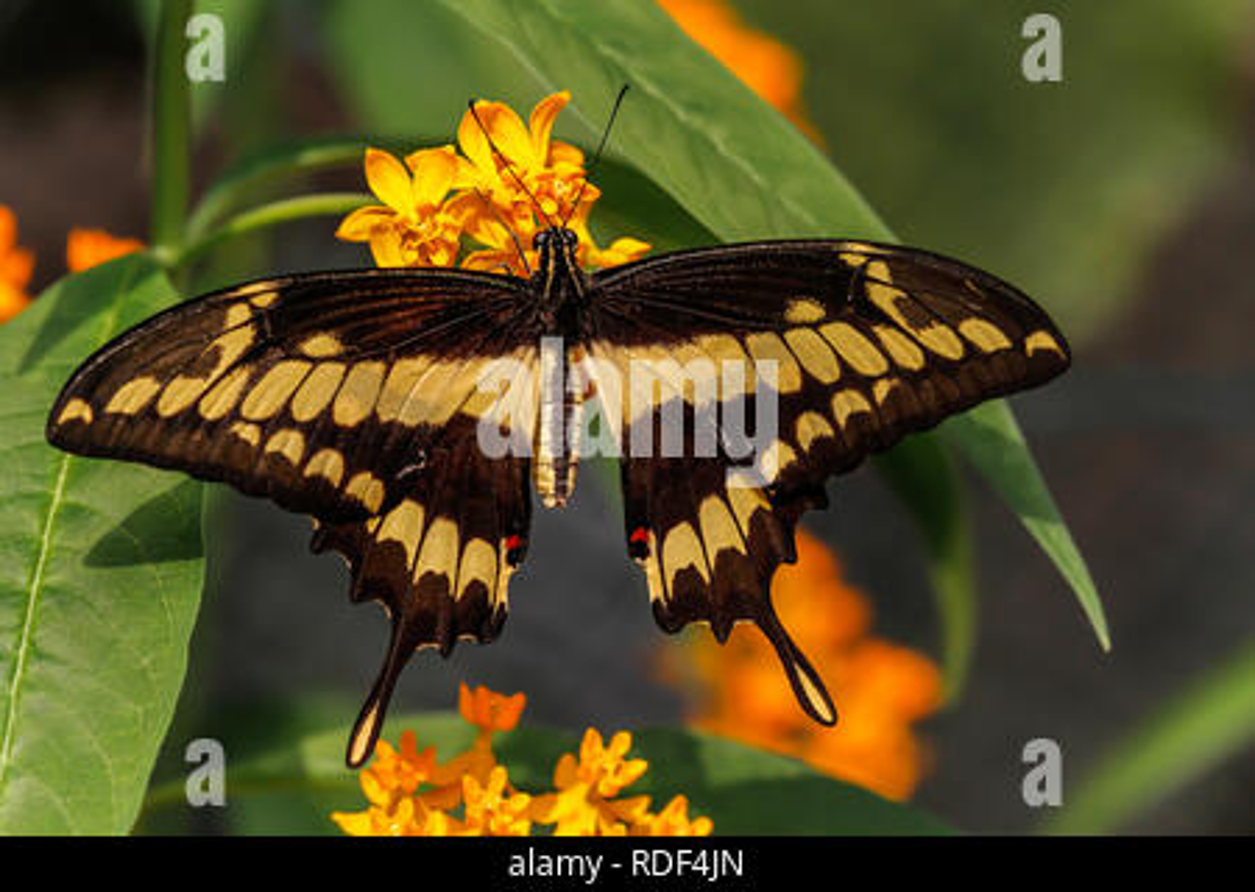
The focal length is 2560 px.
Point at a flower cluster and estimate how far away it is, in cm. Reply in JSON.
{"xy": [497, 798], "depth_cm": 28.8}
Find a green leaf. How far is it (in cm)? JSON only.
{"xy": [534, 759], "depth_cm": 31.2}
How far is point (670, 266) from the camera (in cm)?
29.2
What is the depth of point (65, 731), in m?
0.26
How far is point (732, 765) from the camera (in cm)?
31.6
